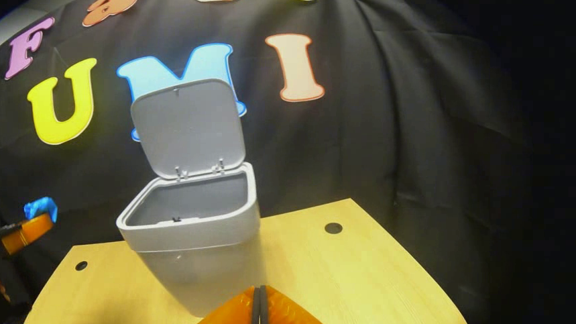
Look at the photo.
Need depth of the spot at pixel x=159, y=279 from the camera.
It's 241 mm away.
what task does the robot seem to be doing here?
Probably opening or closing a lid
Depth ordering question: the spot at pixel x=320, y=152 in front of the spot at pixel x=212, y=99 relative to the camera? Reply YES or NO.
NO
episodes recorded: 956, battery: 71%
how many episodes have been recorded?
956 episodes
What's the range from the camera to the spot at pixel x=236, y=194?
The camera is 399 mm from the spot at pixel x=236, y=194.
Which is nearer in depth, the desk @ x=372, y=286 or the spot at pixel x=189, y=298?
The spot at pixel x=189, y=298, by the look of it.
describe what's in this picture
A grey bin with its lid up stands on a light wood table in front of a black cloth with colourful letter cutouts, with orange gripper parts at the edges.
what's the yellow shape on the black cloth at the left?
A letter U cutout
